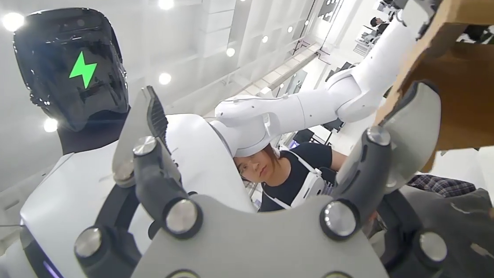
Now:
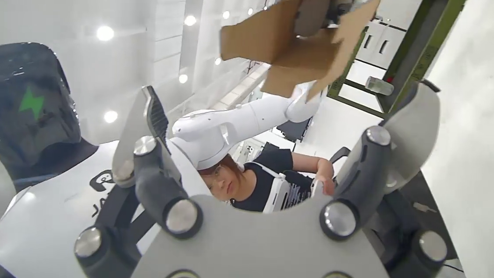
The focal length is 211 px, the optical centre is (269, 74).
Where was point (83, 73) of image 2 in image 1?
[145, 37]
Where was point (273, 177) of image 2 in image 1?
[308, 171]
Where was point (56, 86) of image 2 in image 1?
[109, 54]
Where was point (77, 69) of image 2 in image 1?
[141, 33]
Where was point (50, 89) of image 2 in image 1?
[102, 57]
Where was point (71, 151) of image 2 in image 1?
[118, 120]
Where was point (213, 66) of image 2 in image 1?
[260, 44]
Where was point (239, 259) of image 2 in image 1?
on the gripper
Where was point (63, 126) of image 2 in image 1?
[112, 95]
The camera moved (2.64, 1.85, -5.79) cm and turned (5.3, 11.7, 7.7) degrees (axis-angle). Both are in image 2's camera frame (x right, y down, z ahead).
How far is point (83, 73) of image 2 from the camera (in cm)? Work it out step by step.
In image 1: (145, 37)
Lens distortion: too large to triangulate
Estimated depth ≈ 348.0 cm
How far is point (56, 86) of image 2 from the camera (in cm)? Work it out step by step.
In image 1: (109, 54)
Lens distortion: too large to triangulate
Estimated depth ≈ 37.2 cm
